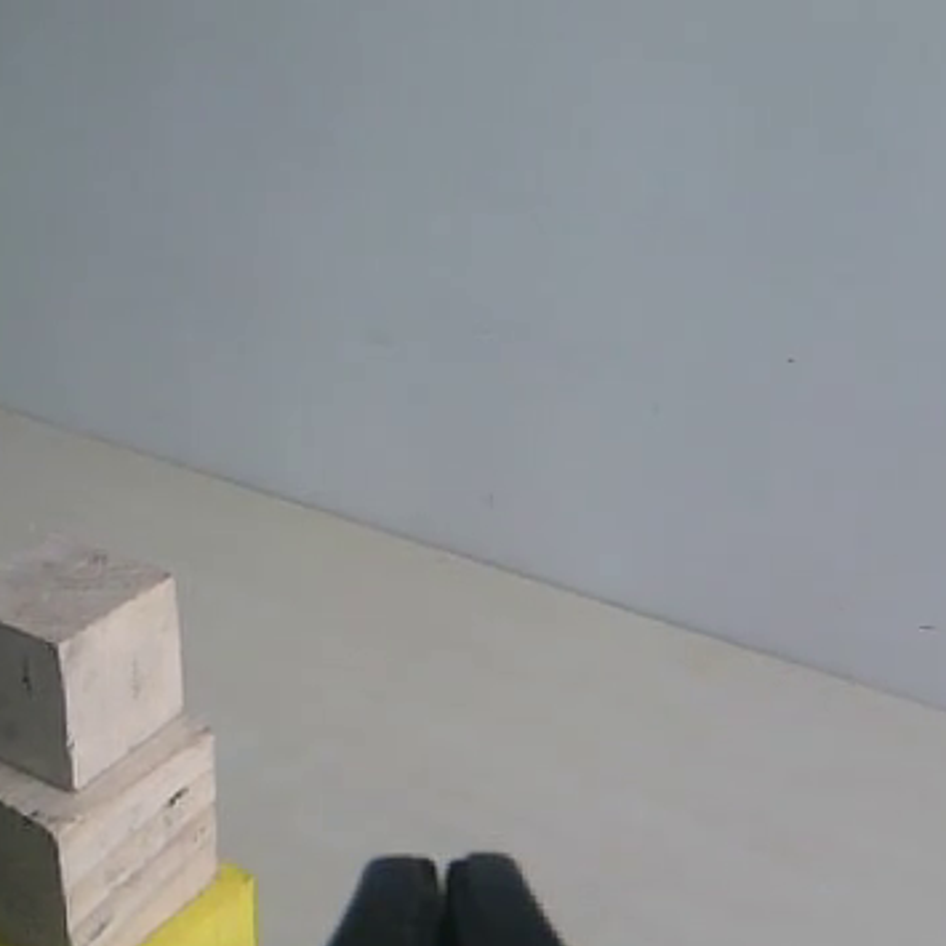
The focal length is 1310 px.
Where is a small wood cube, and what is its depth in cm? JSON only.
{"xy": [59, 640], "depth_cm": 28.1}
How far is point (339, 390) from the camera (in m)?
0.781
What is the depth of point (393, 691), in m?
0.664
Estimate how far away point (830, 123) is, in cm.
58.5
